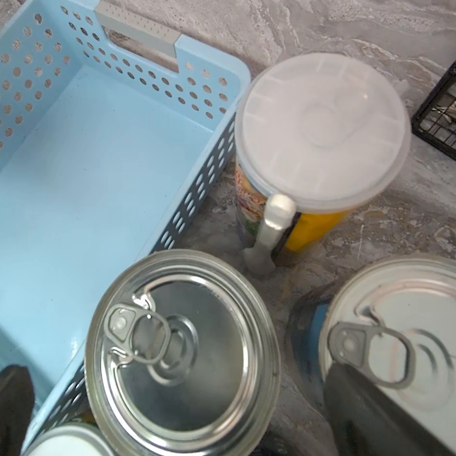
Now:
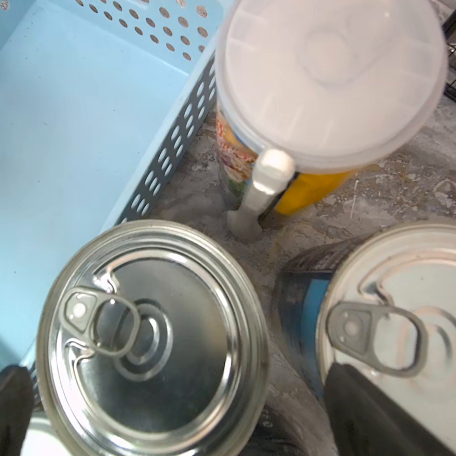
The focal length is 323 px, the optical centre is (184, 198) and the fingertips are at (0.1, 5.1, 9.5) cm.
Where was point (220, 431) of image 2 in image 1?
[237, 432]
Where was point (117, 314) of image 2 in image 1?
[152, 327]
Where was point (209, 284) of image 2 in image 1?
[228, 303]
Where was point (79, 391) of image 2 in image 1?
[119, 393]
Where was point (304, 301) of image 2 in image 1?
[311, 326]
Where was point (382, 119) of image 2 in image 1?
[361, 173]
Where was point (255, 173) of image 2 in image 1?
[266, 213]
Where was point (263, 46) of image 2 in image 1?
[271, 118]
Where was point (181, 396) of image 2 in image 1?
[204, 400]
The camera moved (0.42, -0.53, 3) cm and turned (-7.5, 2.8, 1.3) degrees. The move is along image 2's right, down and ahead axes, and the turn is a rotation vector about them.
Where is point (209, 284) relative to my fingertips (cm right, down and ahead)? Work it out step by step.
Same point in image 1: (228, 303)
Lens distortion: small, but non-square pixels can throw off triangulation
Depth ~ 11.2 cm
Right of the camera ~ 0.8 cm
Down from the camera ~ 2.8 cm
From the fingertips = (right, down, depth) - fingertips = (0.8, 2.8, 11.2) - (0.1, 5.1, 9.5) = (0.7, -2.3, 1.7) cm
Between the fingers? no
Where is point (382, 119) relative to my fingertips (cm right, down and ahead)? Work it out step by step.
Same point in image 1: (361, 173)
Lens distortion: small
Corrected for the turn = (361, 173) rotated by (7.5, -2.8, -1.3) degrees = (343, 127)
Shift in x = 343 - 382 = -39 px
Pixels from centre = 343 - 184 = 159 px
Depth = (focal length * move right - pixels from centre * move ahead) / shift = (323 * 0.42 - 159 * 3) / (-39) = (135.66 - 477) / (-39) = -341.34 / (-39) = 8.8 cm
Right of the camera = (x - centre x) * depth / focal length = (382 - 184) * 8.8 / 323 = 5.4 cm
Down from the camera = (y - centre y) * depth / focal length = (119 - 198) * 8.8 / 323 = -2.2 cm
From the fingertips = (right, down, depth) - fingertips = (5.4, -2.2, 8.8) - (0.1, 5.1, 9.5) = (5.3, -7.3, -0.7) cm
Between the fingers? no
